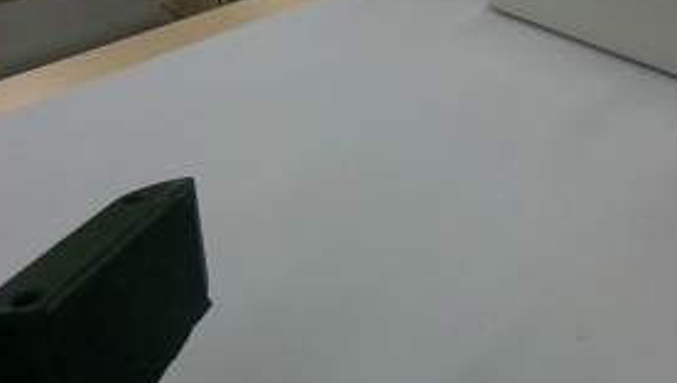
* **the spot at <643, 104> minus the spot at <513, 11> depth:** -94 millimetres
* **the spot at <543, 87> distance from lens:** 350 millimetres
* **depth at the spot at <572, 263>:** 240 millimetres
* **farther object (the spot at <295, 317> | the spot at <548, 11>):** The spot at <548, 11>
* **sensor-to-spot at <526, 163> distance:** 295 millimetres
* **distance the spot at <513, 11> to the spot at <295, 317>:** 318 millimetres
